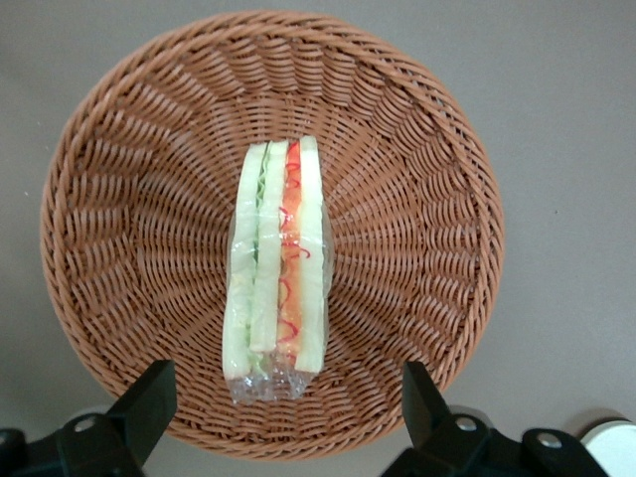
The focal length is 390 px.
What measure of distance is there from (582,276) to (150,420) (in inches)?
12.86

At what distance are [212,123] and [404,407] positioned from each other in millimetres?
218

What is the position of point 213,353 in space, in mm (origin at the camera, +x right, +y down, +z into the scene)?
(-84, 86, 300)

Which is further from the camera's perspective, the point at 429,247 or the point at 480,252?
the point at 429,247

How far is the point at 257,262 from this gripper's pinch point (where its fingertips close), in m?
0.060

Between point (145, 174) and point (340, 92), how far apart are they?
0.489 ft

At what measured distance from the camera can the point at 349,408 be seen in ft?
0.924

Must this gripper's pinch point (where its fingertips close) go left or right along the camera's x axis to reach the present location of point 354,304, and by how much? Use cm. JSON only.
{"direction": "right", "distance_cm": 3.8}

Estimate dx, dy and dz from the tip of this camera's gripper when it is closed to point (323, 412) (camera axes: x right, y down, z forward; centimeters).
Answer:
(1.4, 7.4, 12.3)

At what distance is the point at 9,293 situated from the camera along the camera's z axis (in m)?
0.302

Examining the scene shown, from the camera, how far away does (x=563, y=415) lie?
0.336 meters

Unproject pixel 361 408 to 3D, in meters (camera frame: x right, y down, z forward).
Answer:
(0.029, 0.119, 0.278)

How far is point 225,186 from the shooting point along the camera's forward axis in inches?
10.67

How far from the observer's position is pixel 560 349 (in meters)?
0.323

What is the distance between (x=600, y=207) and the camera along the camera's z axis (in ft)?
0.980

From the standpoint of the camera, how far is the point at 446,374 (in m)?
0.258

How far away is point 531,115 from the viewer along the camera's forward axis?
0.284m

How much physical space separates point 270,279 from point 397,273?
125mm

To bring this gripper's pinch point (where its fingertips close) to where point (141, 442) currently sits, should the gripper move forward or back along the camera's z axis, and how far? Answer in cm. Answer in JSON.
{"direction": "back", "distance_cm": 4.3}

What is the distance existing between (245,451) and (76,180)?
0.214m

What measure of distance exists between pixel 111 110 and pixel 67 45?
0.289 ft

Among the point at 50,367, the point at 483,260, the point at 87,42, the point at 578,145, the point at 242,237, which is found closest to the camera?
the point at 242,237

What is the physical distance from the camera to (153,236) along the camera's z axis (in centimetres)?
28.1

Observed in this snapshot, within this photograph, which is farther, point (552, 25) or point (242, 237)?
point (552, 25)

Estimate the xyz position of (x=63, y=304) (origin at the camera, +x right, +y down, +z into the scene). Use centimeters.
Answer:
(-16.6, 3.9, 24.6)

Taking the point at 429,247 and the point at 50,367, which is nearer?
the point at 429,247

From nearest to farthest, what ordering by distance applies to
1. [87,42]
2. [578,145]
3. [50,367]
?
[87,42]
[578,145]
[50,367]
